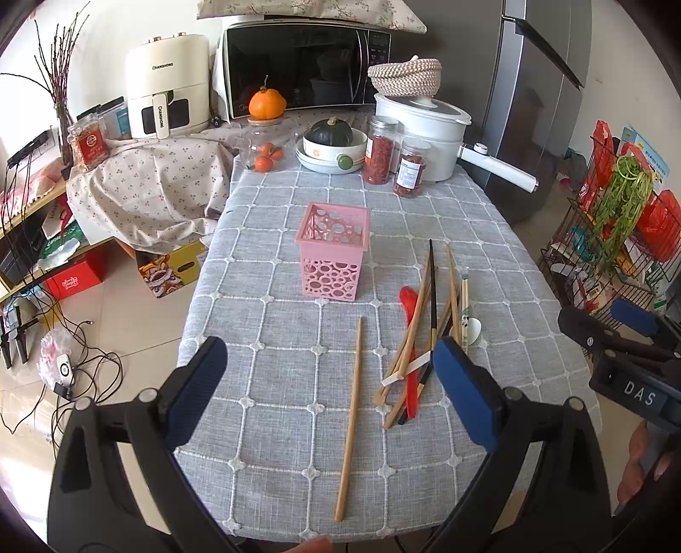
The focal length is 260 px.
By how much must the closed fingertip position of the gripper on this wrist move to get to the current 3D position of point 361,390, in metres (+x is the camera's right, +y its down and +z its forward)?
(0.034, 0.095, 0.124)

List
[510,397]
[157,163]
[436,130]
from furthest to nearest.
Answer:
[157,163] > [436,130] > [510,397]

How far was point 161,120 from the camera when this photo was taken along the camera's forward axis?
436mm

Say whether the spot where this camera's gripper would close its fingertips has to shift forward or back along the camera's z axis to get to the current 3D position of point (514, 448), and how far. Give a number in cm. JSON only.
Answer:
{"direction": "back", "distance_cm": 8.8}

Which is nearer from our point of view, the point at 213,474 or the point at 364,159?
the point at 213,474

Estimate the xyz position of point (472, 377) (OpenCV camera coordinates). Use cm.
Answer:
(5.0, 3.8, 7.5)

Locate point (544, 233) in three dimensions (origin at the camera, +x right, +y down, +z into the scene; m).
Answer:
(1.110, -0.175, 1.001)

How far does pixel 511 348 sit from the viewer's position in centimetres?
28.1

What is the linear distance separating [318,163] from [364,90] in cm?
31.1

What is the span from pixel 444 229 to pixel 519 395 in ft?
1.425

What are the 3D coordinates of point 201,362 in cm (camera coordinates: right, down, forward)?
(-4.7, 3.5, 8.4)

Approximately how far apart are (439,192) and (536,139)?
55.4 cm

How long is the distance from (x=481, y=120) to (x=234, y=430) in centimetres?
85.3

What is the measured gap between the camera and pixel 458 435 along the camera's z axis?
0.686 feet

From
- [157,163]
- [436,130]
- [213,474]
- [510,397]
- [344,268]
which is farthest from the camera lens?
[157,163]

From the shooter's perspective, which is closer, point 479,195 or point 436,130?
point 436,130

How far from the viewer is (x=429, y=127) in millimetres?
450

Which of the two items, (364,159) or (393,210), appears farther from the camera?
(364,159)

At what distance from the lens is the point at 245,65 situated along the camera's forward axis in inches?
17.53

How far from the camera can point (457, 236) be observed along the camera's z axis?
0.441 metres

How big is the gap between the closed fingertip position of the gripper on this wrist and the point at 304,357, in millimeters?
165

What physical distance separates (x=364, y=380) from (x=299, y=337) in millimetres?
90

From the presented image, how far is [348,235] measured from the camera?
0.328 m

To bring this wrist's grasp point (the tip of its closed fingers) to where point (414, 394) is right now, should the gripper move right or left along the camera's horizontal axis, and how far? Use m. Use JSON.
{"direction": "right", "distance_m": 0.089}

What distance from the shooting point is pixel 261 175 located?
21.75 inches

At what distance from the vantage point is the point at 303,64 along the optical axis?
50.4 cm

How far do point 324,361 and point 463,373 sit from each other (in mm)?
216
